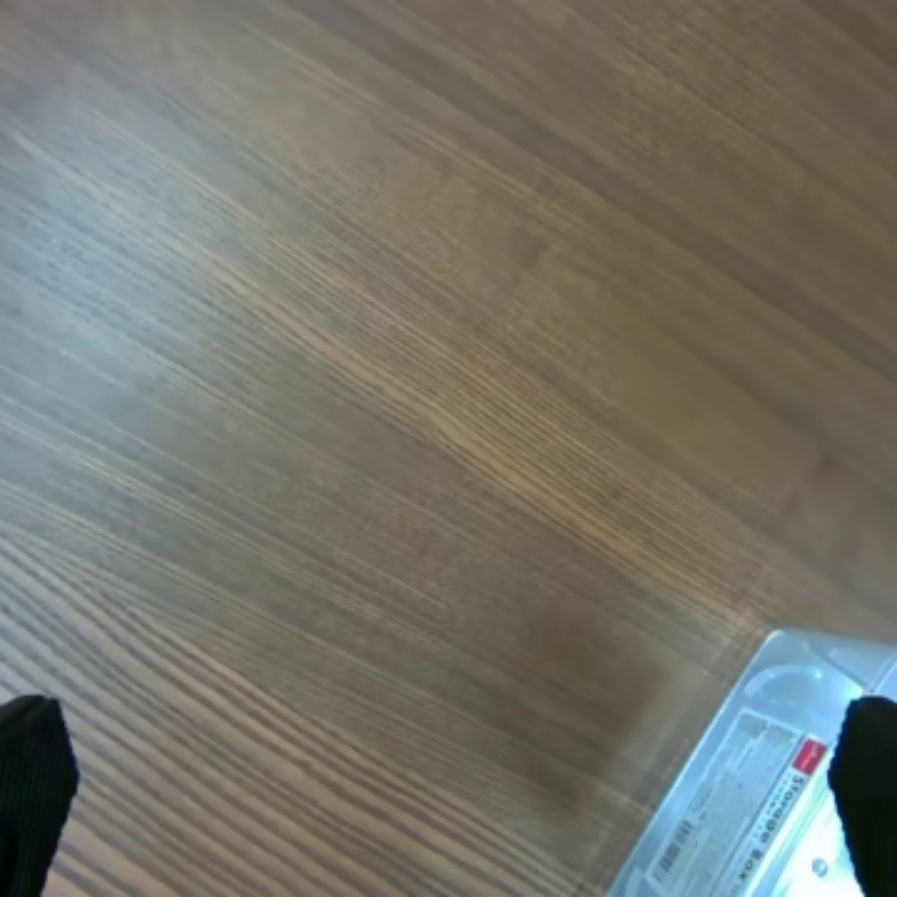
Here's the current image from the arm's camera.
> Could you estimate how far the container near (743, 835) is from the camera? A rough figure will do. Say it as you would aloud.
Twenty-seven centimetres
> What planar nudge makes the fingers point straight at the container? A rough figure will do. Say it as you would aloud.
Right ten centimetres and down sixteen centimetres
